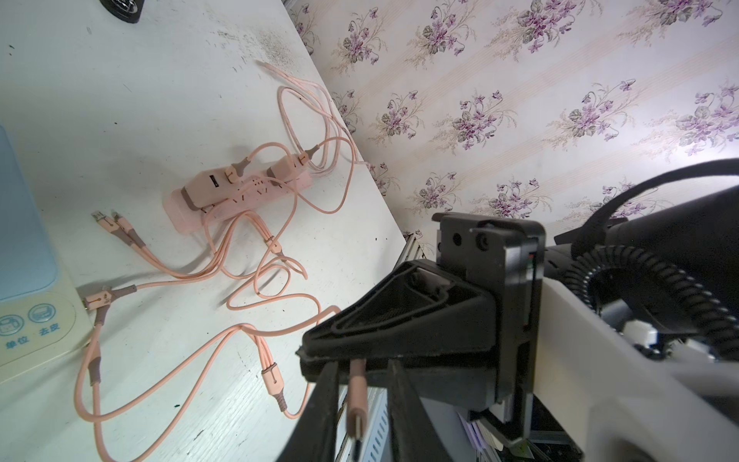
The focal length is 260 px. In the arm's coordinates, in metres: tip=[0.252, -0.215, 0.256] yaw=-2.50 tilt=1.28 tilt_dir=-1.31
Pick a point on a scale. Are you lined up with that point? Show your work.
Scale: at (60, 326)
Where the gripper would land if it went straight down: (360, 375)
Error right in the picture ≈ -0.075 m
Error up in the picture ≈ 0.043 m
Picture right, in the arm's axes = (cos(yaw), sin(yaw)) = (cos(-2.50), sin(-2.50)) = (-0.801, -0.598)
Picture up, in the arm's axes = (-sin(yaw), cos(yaw)) = (0.598, -0.801)
Move = error right × picture right + error up × picture up = -0.075 × (-0.801, -0.598) + 0.043 × (0.598, -0.801) = (0.086, 0.010) m
Goal = tip + move = (0.252, -0.215) + (0.086, 0.010) = (0.338, -0.205) m
Length of the move = √(0.086² + 0.010²) = 0.087 m
Lined up (within 0.02 m)? 0.087 ≥ 0.02, so no
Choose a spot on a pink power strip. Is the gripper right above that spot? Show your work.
Pink power strip: at (260, 191)
Where the gripper would land if it went straight down: (360, 375)
Error right in the picture ≈ 0.031 m (measured parallel to the ground, though from here the point appears left of the landing spot)
Error up in the picture ≈ 0.240 m
Picture right, in the arm's axes = (cos(yaw), sin(yaw)) = (cos(-2.50), sin(-2.50)) = (-0.801, -0.598)
Picture up, in the arm's axes = (-sin(yaw), cos(yaw)) = (0.598, -0.801)
Move = error right × picture right + error up × picture up = 0.031 × (-0.801, -0.598) + 0.240 × (0.598, -0.801) = (0.119, -0.211) m
Goal = tip + move = (0.252, -0.215) + (0.119, -0.211) = (0.371, -0.426) m
Length of the move = √(0.119² + (-0.211)²) = 0.242 m
Lined up (within 0.02 m)? 0.242 ≥ 0.02, so no
